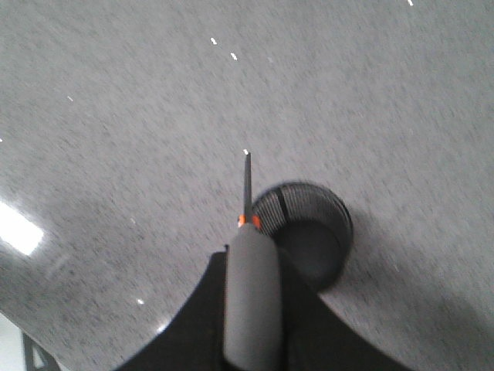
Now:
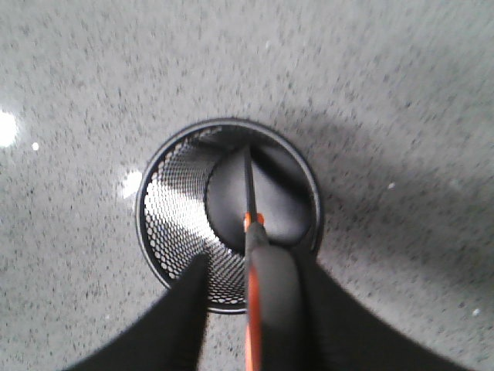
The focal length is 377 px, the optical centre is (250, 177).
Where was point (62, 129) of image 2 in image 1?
[178, 201]
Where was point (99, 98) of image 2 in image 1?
[207, 185]
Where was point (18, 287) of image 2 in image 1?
[116, 306]
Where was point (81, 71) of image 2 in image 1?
[198, 168]
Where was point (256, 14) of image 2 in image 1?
[313, 149]
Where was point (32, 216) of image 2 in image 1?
[142, 255]
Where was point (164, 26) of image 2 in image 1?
[255, 149]
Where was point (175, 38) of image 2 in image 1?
[262, 156]
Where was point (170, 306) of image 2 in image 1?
on the gripper
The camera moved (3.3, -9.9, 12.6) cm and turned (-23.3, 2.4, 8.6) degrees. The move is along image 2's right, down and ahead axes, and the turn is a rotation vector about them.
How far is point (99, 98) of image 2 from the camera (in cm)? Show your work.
Match in image 1: (207, 185)
Lens distortion: small
Without the rotation = (207, 185) rotated by (23.3, -2.4, -8.6) degrees = (176, 33)
Disparity in x = 176 - 99 = 77 px
Pixels from centre = 176 - 250 = -74 px
Depth = (focal length × move right - pixels from centre × move ahead) / disparity = (377 × 3.3 - (-74) × 12.6) / 77 = (1244.1 - (-932.4)) / 77 = 2176.5 / 77 = 28.3 cm
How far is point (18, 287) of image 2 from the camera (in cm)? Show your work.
Match in image 1: (116, 306)
Lens distortion: small
Without the rotation = (116, 306) rotated by (23.3, -2.4, -8.6) degrees = (115, 168)
Disparity in y = 168 - 287 = -119 px
Pixels from centre = 168 - 177 = -9 px
Depth = (focal length × move down - pixels from centre × move ahead) / disparity = (377 × (-9.9) - (-9) × 12.6) / (-119) = (-3732.3 - (-113.4)) / (-119) = -3618.9 / (-119) = 30.4 cm
